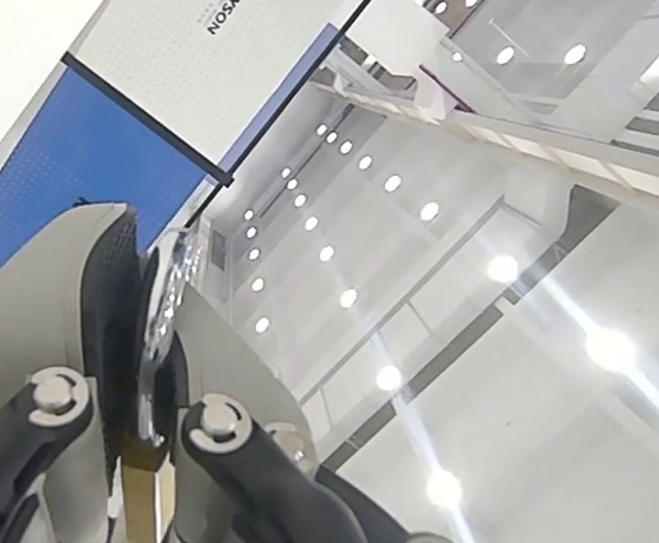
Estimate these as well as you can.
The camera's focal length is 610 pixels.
Of point (479, 287) and point (328, 19), the shallower in depth is point (328, 19).
Of point (216, 162) and point (304, 200), the shallower in depth is point (216, 162).
Of point (329, 260) and point (386, 451), the shallower in depth is point (386, 451).
The distance between the lens and point (337, 354) is 32.9 feet.
As the crow flies, point (328, 19) to point (216, 162) is 2.9 feet.
